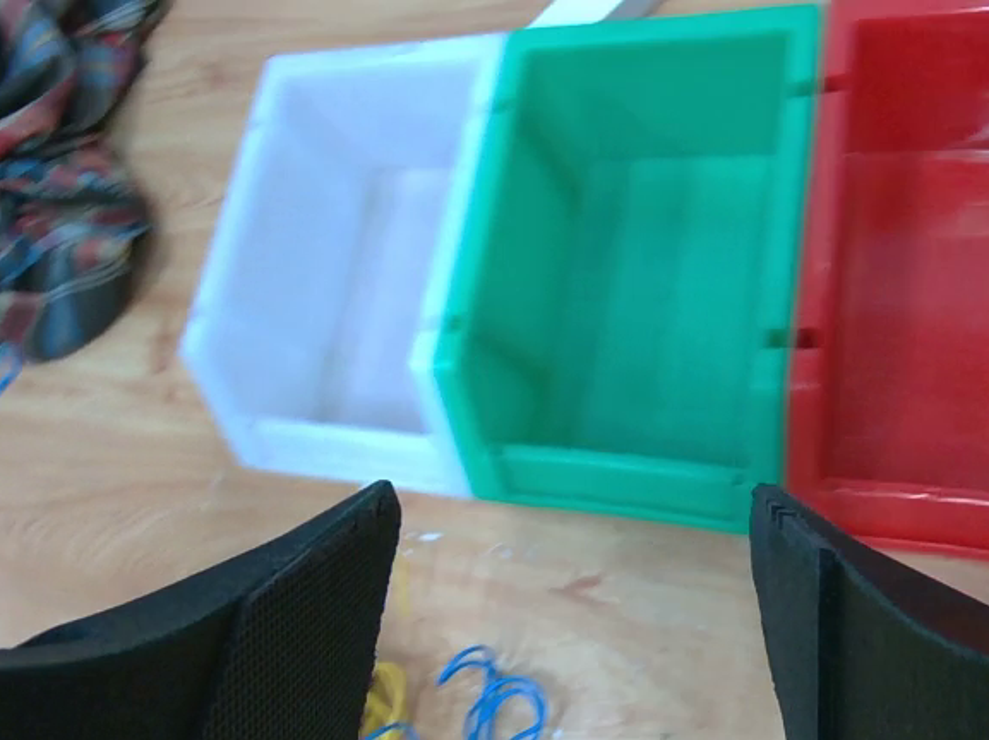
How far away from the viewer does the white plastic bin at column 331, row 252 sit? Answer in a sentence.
The distance between the lens and the white plastic bin at column 331, row 252 is 36.7 cm.

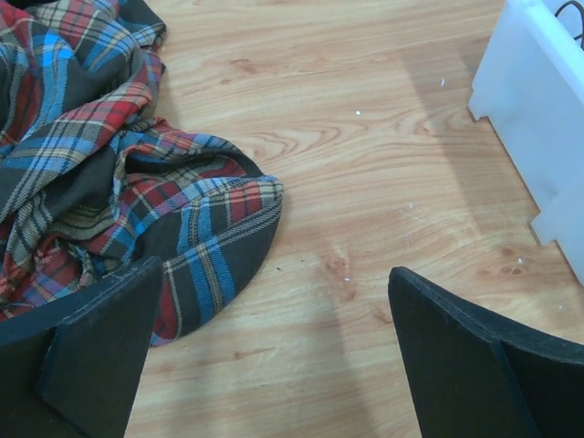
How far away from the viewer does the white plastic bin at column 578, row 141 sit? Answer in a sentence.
The distance between the lens and the white plastic bin at column 578, row 141 is 17.5 cm.

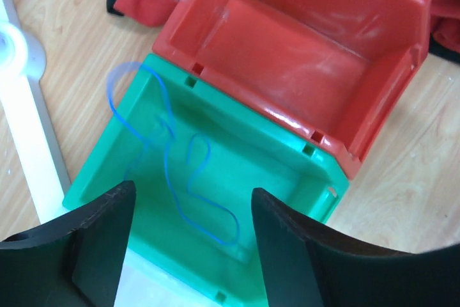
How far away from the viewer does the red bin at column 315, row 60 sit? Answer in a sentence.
The distance between the lens and the red bin at column 315, row 60 is 25.3 cm.

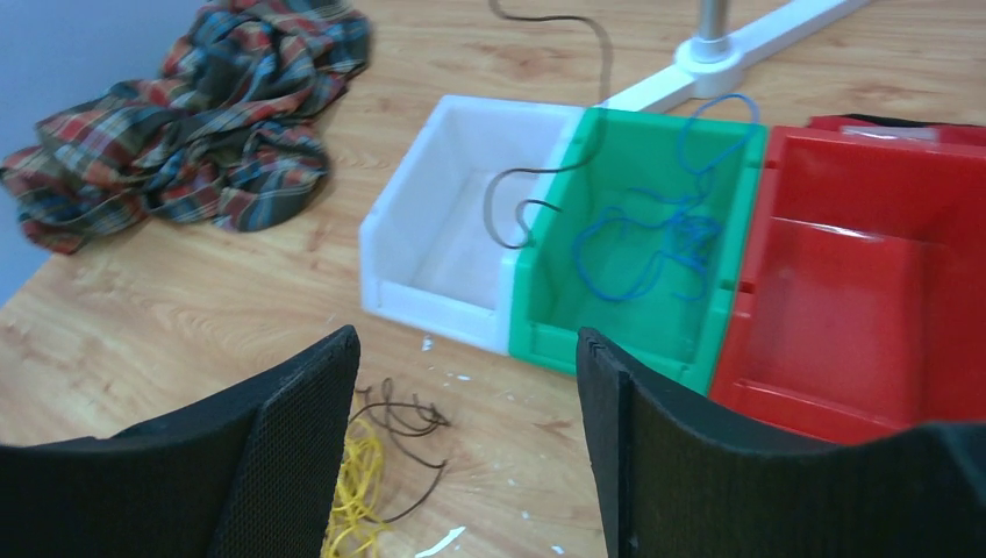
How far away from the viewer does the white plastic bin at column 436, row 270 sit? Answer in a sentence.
The distance between the lens and the white plastic bin at column 436, row 270 is 41.3 cm.

